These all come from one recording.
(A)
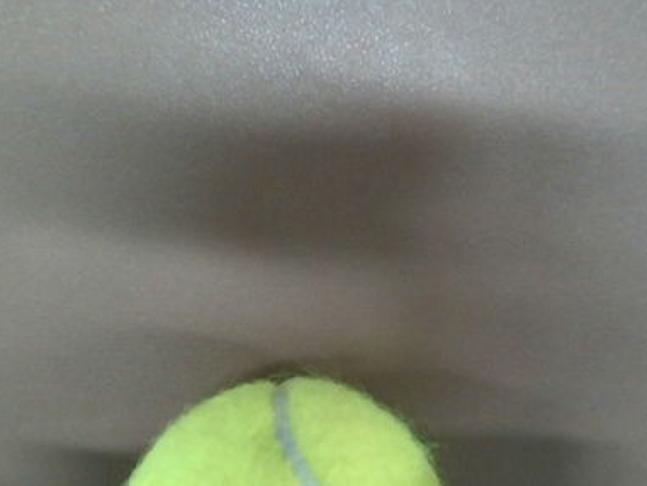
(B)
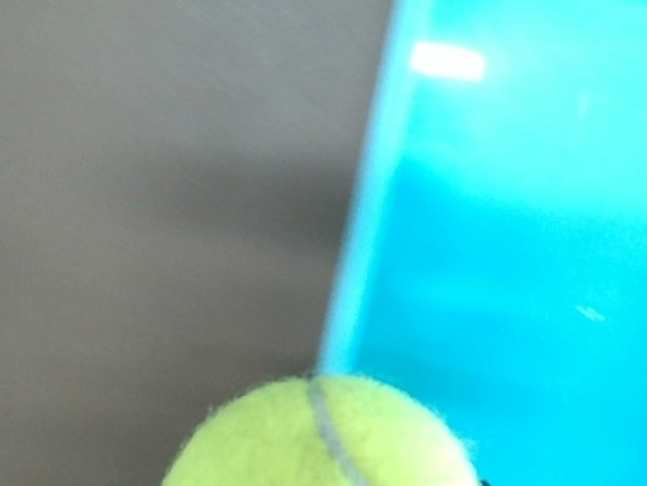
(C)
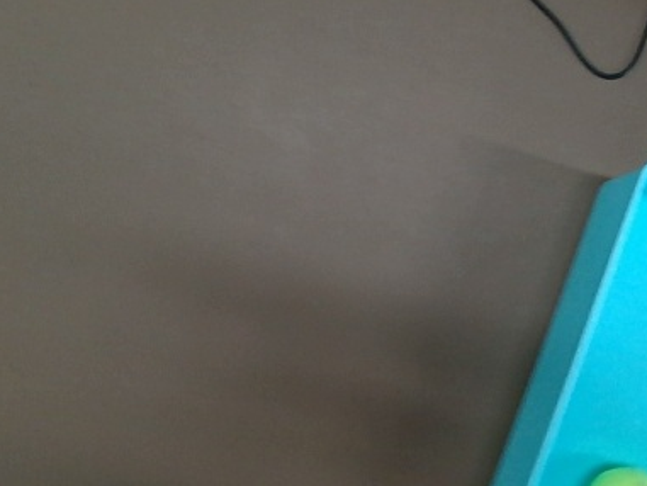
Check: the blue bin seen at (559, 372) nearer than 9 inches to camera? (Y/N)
N.
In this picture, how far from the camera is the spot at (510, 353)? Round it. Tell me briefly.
About 21 inches.
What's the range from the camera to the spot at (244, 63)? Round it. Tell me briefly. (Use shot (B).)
Approximately 12 inches.
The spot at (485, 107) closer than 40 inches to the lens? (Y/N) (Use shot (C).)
Y.
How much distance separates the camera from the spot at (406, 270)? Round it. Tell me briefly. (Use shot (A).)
The spot at (406, 270) sits about 6 inches away.
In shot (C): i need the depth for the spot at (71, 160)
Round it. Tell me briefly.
It's about 21 inches away.
